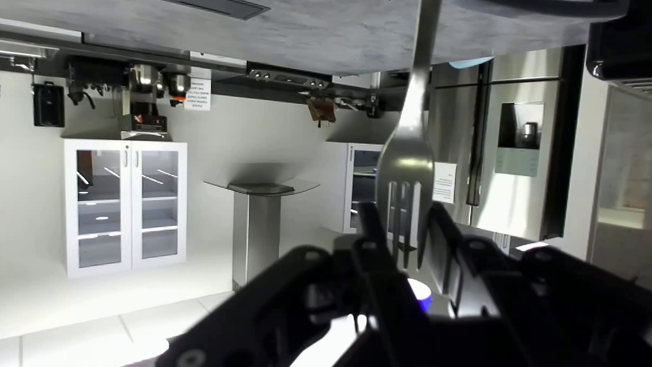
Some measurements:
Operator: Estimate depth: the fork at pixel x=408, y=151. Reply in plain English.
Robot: Approximately 0.16m.
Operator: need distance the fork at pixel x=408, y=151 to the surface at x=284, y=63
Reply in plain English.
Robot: ~1.82m
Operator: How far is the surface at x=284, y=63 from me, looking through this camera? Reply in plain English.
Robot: About 1.87m.
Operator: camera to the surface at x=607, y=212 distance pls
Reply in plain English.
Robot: Somewhere near 2.70m.
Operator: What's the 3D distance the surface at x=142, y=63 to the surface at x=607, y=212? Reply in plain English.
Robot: Best guess: 3.69m.
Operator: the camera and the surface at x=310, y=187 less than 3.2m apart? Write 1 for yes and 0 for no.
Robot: 0
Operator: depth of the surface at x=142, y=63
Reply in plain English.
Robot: That's 3.27m.
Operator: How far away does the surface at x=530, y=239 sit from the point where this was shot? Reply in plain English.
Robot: 2.78m from the camera.
